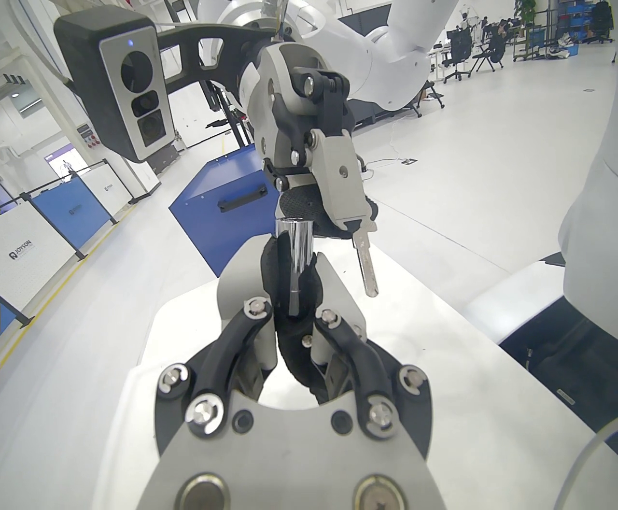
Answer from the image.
Q1. Judge whether the key seen at x=368, y=271 lies more than 0.067 meters away from the camera. (yes/no)
A1. yes

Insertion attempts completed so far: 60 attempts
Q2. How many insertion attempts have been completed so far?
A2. 60 attempts

Q3. camera to the lock seen at x=295, y=251 distance pls
A3. 0.11 meters

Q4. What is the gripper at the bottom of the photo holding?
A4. A shiny silver metal cylinder

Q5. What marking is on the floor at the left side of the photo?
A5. A yellow line runs along the floor beside the barrier panels.

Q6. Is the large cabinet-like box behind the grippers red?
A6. No, it is blue.

Q7. Looking at this photo, what's the depth of pixel x=518, y=161?
A7. 1.79 meters

